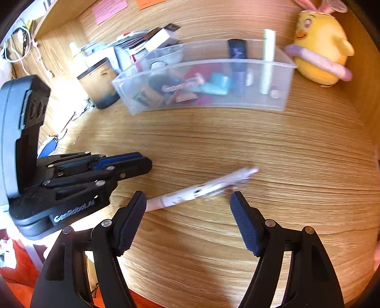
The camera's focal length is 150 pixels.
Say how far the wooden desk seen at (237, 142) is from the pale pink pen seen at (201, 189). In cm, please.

Approx. 7.1cm

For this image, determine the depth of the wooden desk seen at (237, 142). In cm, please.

Approx. 15.9cm

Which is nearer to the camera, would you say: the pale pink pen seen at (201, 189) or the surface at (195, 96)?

The pale pink pen seen at (201, 189)

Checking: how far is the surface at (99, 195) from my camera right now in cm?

Approx. 8.8cm

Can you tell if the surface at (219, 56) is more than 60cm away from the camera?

Nope

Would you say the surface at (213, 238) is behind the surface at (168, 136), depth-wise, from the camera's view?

Nope

